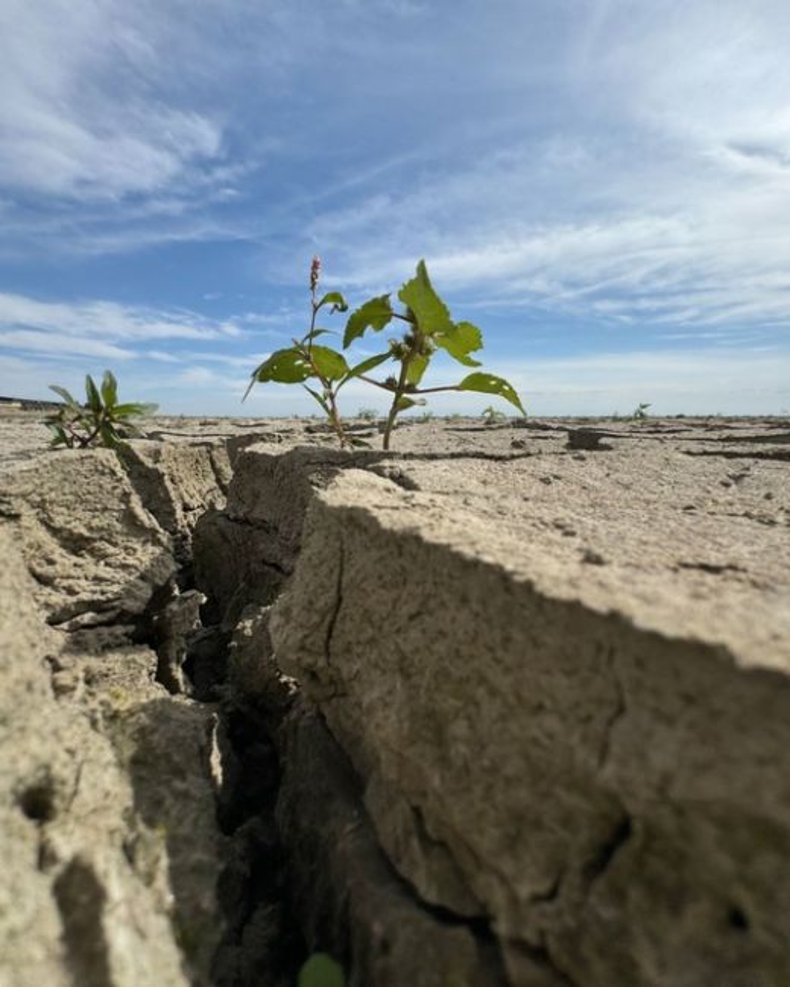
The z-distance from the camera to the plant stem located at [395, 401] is 396 mm.
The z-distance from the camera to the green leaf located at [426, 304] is 346 mm.
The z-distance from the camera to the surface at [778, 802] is 155 mm.
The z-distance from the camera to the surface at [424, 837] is 206 mm.
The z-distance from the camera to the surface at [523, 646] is 188 mm.
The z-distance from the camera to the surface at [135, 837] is 212 mm.
